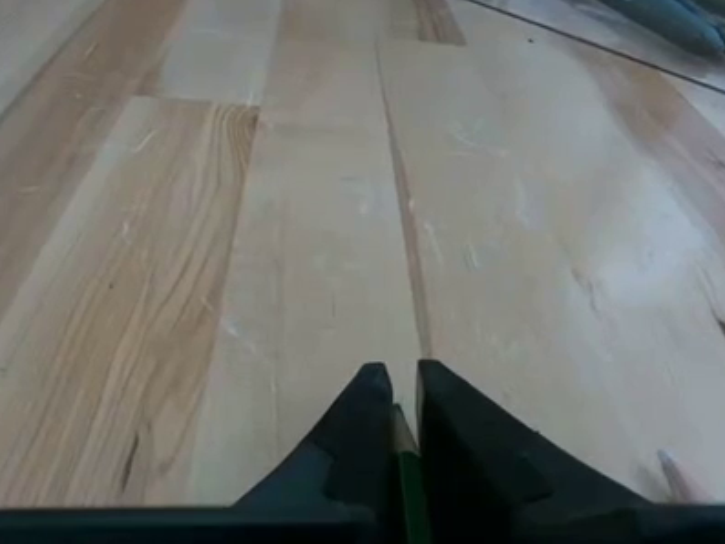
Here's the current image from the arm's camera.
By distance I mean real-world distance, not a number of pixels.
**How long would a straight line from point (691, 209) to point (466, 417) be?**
~0.194 m

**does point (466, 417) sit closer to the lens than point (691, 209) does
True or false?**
true

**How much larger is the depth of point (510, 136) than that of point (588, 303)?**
~0.078 m

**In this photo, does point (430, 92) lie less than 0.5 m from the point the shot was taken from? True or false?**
true

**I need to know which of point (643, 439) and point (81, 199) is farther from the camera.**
point (81, 199)

